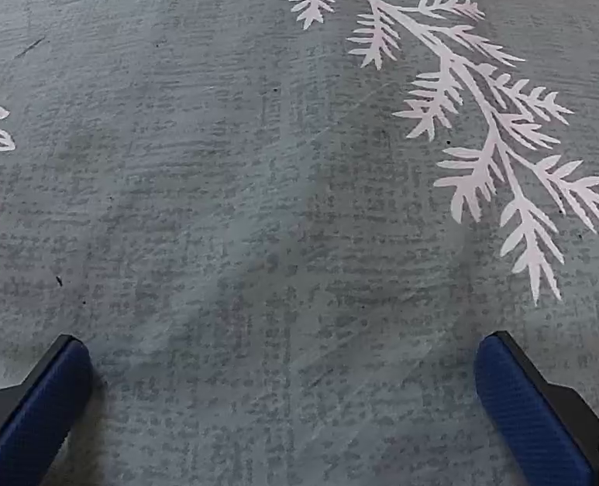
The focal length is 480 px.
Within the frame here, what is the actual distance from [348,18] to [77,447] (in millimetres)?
180

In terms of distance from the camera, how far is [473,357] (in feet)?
0.371

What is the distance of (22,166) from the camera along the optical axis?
141 mm

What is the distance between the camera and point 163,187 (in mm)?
138

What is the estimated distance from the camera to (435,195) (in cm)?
13.7

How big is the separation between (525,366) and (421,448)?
1.19 inches

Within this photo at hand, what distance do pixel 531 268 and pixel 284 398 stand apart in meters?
0.078

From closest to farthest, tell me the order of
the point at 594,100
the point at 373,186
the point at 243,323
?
1. the point at 243,323
2. the point at 373,186
3. the point at 594,100

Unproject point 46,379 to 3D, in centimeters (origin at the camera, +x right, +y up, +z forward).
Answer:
(-5.3, -3.0, 8.8)

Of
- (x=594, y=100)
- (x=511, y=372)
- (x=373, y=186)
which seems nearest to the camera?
(x=511, y=372)

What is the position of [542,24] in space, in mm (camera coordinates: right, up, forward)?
(118, 102, 189)

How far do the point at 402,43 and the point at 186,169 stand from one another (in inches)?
3.92

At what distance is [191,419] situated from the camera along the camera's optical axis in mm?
104

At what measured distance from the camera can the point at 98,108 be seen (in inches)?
6.09

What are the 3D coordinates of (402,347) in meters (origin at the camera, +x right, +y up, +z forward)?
(0.025, -0.026, 0.114)

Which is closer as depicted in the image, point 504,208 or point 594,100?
point 504,208

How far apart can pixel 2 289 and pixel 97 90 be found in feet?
0.271

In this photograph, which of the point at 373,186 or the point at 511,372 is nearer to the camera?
the point at 511,372

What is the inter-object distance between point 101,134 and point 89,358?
7.9cm

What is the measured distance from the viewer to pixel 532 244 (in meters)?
0.129

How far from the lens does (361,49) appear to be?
0.170m

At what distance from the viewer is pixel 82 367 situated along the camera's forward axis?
103mm

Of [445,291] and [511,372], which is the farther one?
[445,291]
